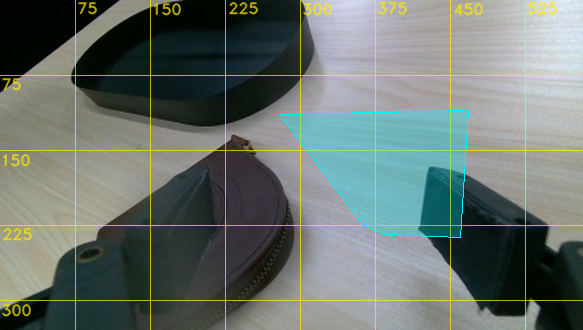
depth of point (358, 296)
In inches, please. 5.4 inches
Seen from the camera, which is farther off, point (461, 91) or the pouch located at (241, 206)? point (461, 91)
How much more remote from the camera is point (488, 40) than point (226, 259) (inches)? 2.6 inches
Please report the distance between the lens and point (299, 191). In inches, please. 7.2 inches
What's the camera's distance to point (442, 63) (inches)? 8.2 inches
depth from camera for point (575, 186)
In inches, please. 5.4 inches
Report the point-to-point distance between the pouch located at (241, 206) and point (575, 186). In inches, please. 6.2 inches
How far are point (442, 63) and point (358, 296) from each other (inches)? 6.5 inches
